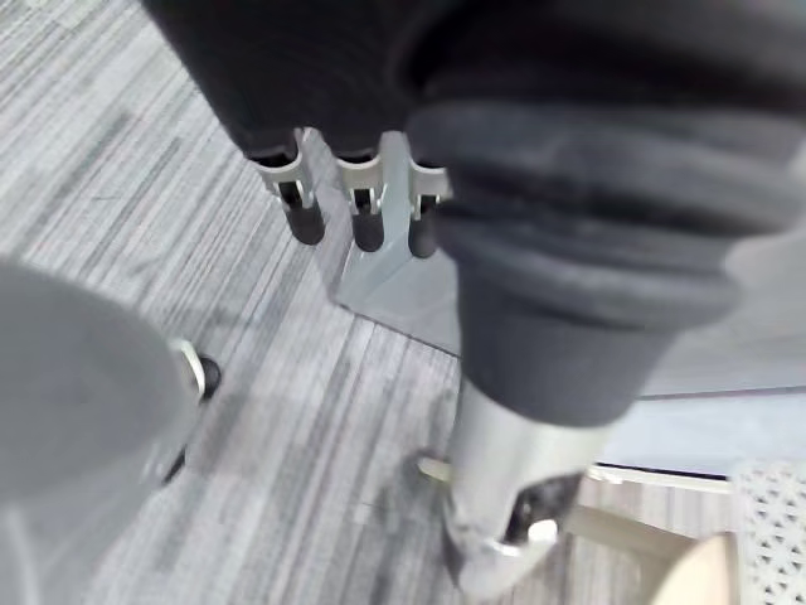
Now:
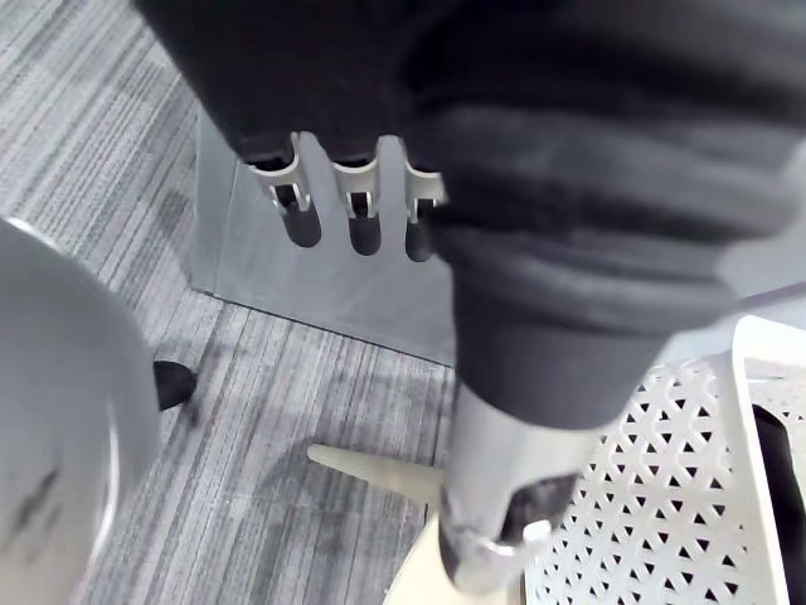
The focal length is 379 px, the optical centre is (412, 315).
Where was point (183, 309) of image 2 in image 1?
[322, 319]
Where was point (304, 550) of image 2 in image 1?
[414, 561]
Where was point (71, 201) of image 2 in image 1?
[237, 211]
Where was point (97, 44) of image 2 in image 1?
hidden
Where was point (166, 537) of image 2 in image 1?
[300, 534]
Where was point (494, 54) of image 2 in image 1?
on the gripper
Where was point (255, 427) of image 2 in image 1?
[377, 437]
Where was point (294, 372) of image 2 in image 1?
[410, 387]
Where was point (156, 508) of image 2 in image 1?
[293, 506]
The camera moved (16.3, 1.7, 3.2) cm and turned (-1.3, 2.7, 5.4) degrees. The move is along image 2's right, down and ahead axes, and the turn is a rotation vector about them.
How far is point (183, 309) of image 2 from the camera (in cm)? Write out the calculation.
Match in image 1: (322, 319)
Lens distortion: small
With the camera's turn undone = (322, 319) rotated by (1.3, -2.7, -5.4) degrees = (303, 320)
Disparity in x = 303 - 183 = 120 px
Pixels from centre = 303 - 412 = -109 px
Depth = (focal length · move right - pixels from centre · move ahead) / disparity = (379 · 16.3 - (-109) · 3.2) / 120 = (6177.7 - (-348.8)) / 120 = 6526.5 / 120 = 54.4 cm
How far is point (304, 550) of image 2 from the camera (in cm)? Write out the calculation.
Match in image 1: (414, 561)
Lens distortion: small
With the camera's turn undone = (414, 561) rotated by (1.3, -2.7, -5.4) degrees = (419, 548)
Disparity in x = 419 - 304 = 115 px
Pixels from centre = 419 - 412 = 7 px
Depth = (focal length · move right - pixels from centre · move ahead) / disparity = (379 · 16.3 - 7 · 3.2) / 115 = (6177.7 - 22.4) / 115 = 6155.3 / 115 = 53.5 cm
